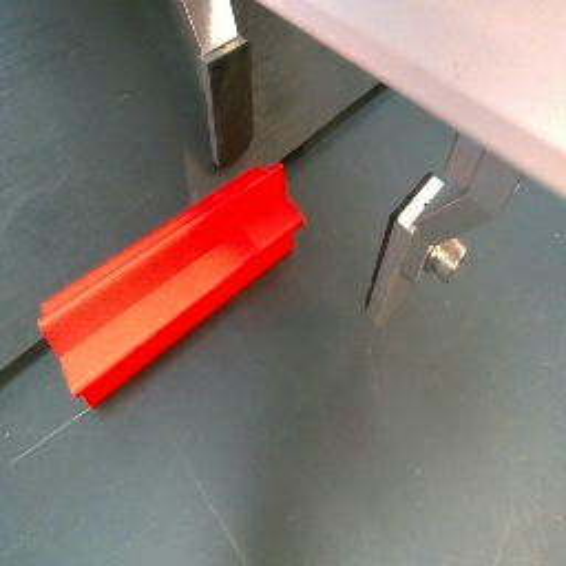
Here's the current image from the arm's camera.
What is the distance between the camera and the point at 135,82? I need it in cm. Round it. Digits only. 15
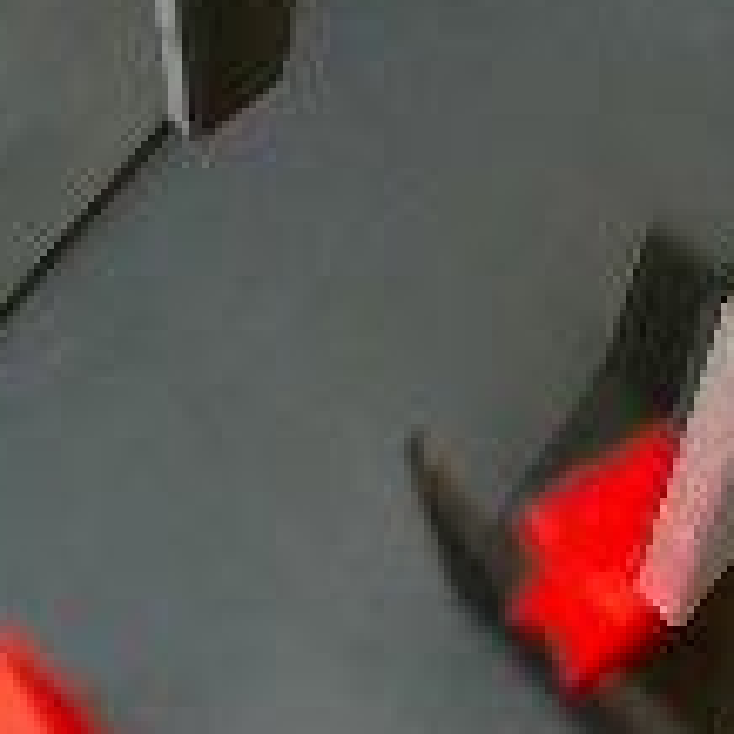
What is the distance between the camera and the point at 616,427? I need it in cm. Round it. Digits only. 35
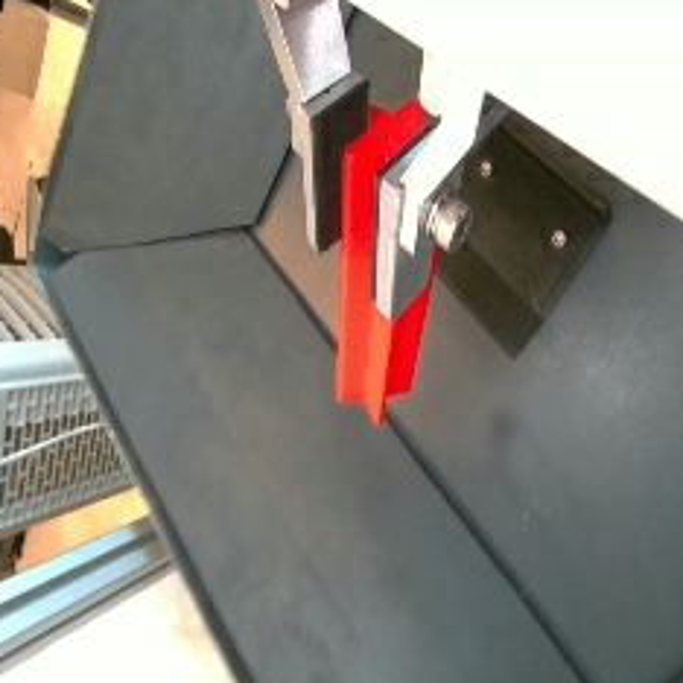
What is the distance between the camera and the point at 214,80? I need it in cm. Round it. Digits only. 47
